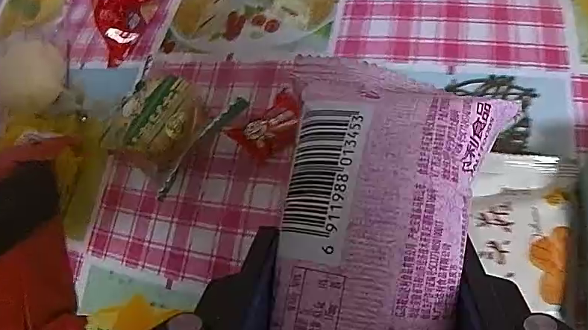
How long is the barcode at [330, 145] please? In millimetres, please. 36 millimetres.
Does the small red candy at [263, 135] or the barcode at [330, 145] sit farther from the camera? The small red candy.
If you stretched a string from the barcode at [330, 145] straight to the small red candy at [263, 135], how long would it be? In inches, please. 4.3 inches.
